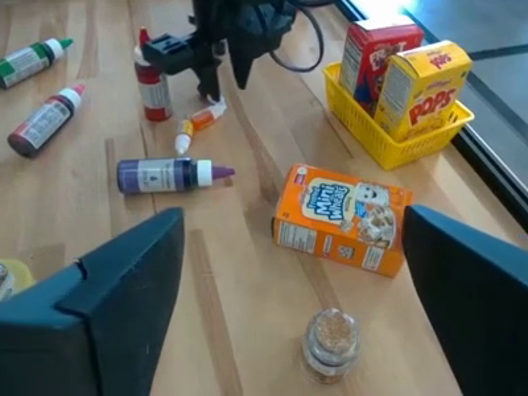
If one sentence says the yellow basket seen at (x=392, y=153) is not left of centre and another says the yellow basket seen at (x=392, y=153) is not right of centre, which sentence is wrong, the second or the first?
the second

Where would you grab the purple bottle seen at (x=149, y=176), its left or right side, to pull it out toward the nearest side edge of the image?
left

